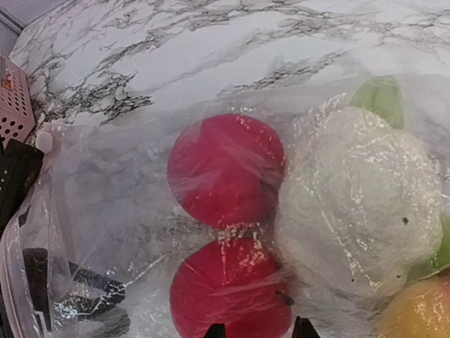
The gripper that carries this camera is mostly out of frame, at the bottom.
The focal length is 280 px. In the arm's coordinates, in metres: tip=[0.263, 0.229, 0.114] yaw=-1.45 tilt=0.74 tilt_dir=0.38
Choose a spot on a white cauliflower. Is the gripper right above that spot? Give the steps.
White cauliflower: at (358, 219)
Where the gripper would land: (277, 311)
Offset right in the picture ~ 0.043 m
Offset up in the picture ~ 0.045 m
Picture right, in the arm's axes = (cos(yaw), sin(yaw)) = (cos(-1.45), sin(-1.45)) = (0.121, -0.993)
Picture up, in the arm's axes = (-sin(yaw), cos(yaw)) = (0.993, 0.121)
Move = offset right * picture right + offset up * picture up = 0.043 * (0.121, -0.993) + 0.045 * (0.993, 0.121) = (0.050, -0.037) m
Target = tip + move = (0.263, 0.229) + (0.050, -0.037) = (0.313, 0.192) m
Length of the move = sqrt(0.050**2 + (-0.037)**2) = 0.062 m
Lined up (within 0.02 m)? 0.062 >= 0.02, so no
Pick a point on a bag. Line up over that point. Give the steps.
Bag: at (329, 204)
Where the gripper would land: (277, 311)
Offset right in the picture ~ 0.029 m
Offset up in the picture ~ 0.055 m
Picture right, in the arm's axes = (cos(yaw), sin(yaw)) = (cos(-1.45), sin(-1.45)) = (0.121, -0.993)
Picture up, in the arm's axes = (-sin(yaw), cos(yaw)) = (0.993, 0.121)
Move = offset right * picture right + offset up * picture up = 0.029 * (0.121, -0.993) + 0.055 * (0.993, 0.121) = (0.058, -0.022) m
Target = tip + move = (0.263, 0.229) + (0.058, -0.022) = (0.321, 0.207) m
Length of the move = sqrt(0.058**2 + (-0.022)**2) = 0.062 m
Lined up before the move (within 0.02 m)? 0.062 >= 0.02, so no
